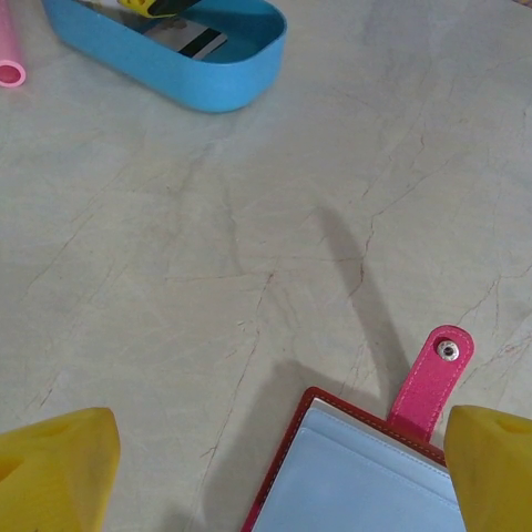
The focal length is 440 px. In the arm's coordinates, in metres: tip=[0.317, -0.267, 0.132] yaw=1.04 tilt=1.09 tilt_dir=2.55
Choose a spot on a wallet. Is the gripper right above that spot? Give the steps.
Wallet: pixel (351, 470)
Spot straight below the gripper: (248, 505)
Error right in the image ≈ 0.043 m
Error up in the image ≈ 0.014 m
Image right, in the arm's axes = (cos(yaw), sin(yaw)) = (cos(1.04), sin(1.04)) = (0.506, 0.862)
Image up, in the arm's axes = (-sin(yaw), cos(yaw)) = (-0.862, 0.506)
Move = error right · image right + error up · image up = 0.043 · (0.506, 0.862) + 0.014 · (-0.862, 0.506) = (0.010, 0.044) m
Goal = tip + move = (0.317, -0.267) + (0.010, 0.044) = (0.327, -0.223) m
Length of the move = √(0.010² + 0.044²) = 0.045 m
Lined up (within 0.02 m)? 0.045 ≥ 0.02, so no
